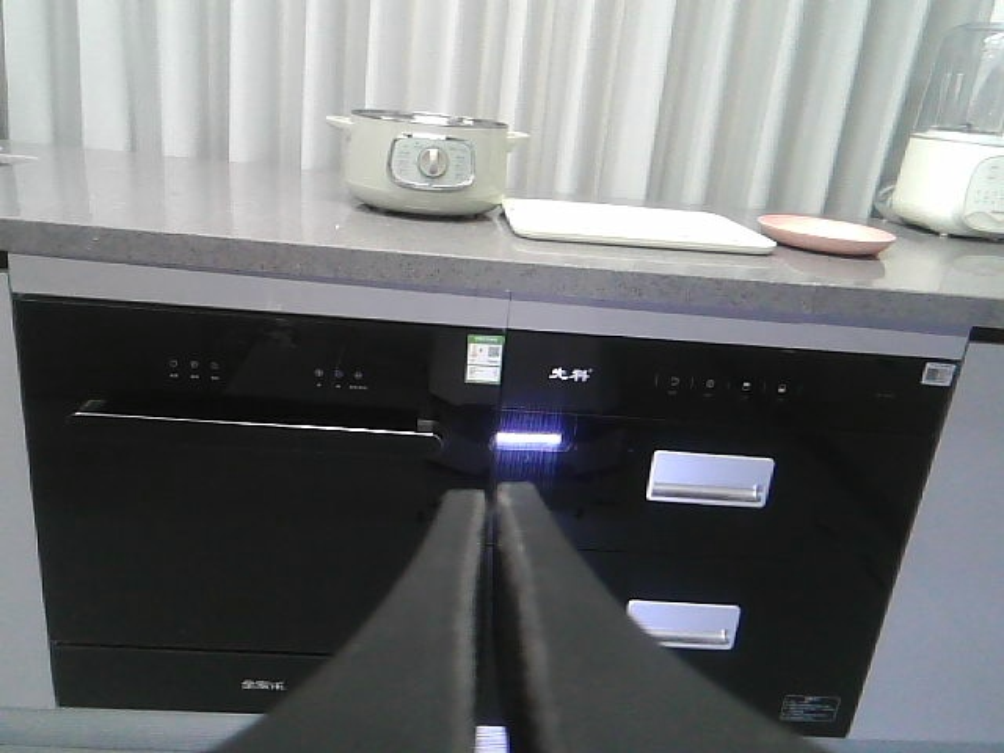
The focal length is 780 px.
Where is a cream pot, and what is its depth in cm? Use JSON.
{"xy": [424, 163], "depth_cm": 104.7}
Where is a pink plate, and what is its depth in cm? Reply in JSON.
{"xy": [832, 236], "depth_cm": 110.1}
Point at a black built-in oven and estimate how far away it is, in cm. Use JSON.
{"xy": [242, 471], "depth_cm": 98.9}
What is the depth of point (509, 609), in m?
0.095
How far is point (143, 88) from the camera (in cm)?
147.1
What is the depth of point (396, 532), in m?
1.038
